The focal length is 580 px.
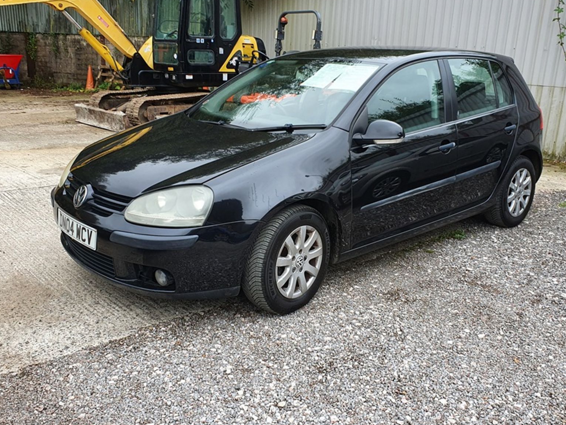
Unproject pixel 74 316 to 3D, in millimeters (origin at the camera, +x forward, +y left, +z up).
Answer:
(3464, 1242, -617)

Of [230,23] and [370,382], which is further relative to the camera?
[230,23]

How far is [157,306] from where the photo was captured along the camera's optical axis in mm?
3629

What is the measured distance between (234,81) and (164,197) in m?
1.98

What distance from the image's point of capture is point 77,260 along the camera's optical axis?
11.8ft

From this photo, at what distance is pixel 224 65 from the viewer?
1104cm

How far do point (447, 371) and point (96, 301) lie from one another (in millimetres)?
2146

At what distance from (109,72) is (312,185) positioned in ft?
48.1

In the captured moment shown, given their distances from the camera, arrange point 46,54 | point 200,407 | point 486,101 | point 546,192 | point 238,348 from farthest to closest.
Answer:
point 46,54 > point 546,192 > point 486,101 > point 238,348 > point 200,407

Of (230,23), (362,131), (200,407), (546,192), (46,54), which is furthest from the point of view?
(46,54)

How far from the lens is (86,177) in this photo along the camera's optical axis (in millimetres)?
3566

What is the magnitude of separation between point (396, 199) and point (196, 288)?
1590 millimetres

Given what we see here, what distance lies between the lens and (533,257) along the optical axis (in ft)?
15.7

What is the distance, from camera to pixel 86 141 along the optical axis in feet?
30.0

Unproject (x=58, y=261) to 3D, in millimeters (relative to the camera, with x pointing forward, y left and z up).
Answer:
(4221, 1623, -353)

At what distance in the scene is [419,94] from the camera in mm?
4308

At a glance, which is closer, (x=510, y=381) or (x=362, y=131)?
(x=510, y=381)

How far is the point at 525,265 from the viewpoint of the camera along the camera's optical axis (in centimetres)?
460

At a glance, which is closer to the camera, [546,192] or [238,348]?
[238,348]

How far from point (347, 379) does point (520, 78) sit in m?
3.66

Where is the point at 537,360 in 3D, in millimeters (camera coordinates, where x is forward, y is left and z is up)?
(3256, -1451, -844)

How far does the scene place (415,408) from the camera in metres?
2.78

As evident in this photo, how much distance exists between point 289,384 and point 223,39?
9.03m
